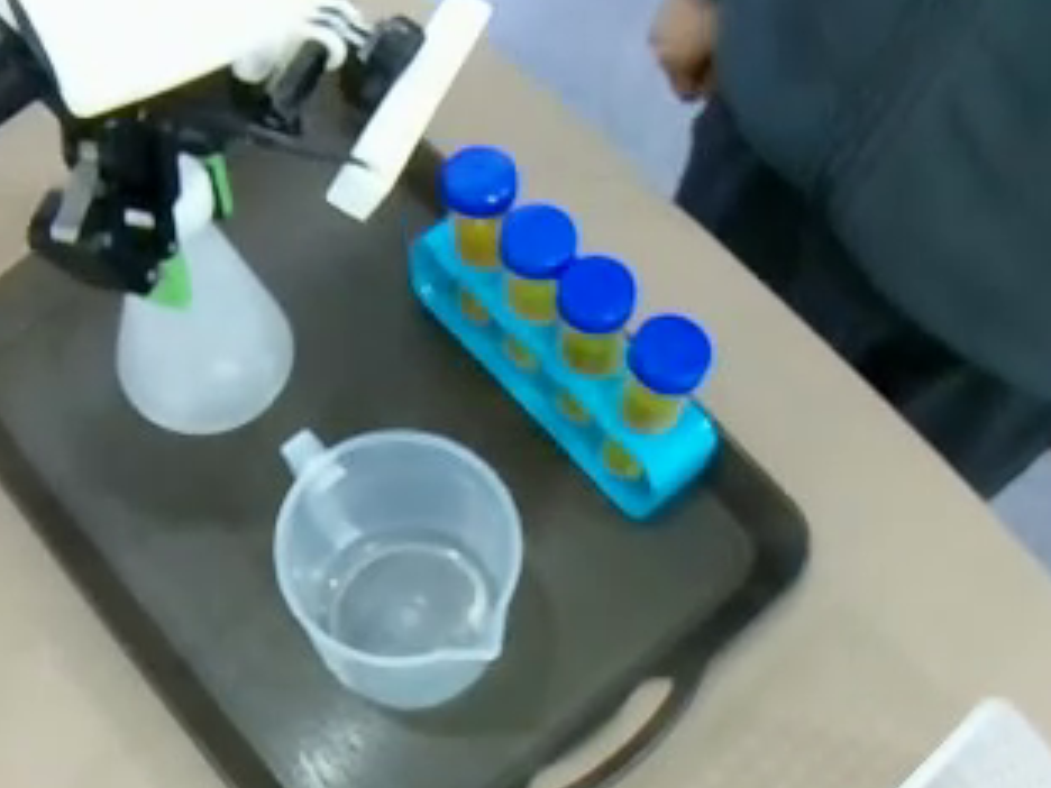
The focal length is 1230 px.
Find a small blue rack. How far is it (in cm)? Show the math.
Pixel: (577, 405)
Edge pixels: (430, 229), (687, 487)
Apparent size = √((687 − 430)² + (487 − 229)²) = 364 px
Physical size ≈ 17.6 cm
Depth = focal length × physical size ÷ apparent size = 1230 × 17.6 ÷ 364 = 59.5 cm
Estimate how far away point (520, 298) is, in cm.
54.5
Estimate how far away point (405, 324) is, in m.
0.626
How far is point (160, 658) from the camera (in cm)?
56.5
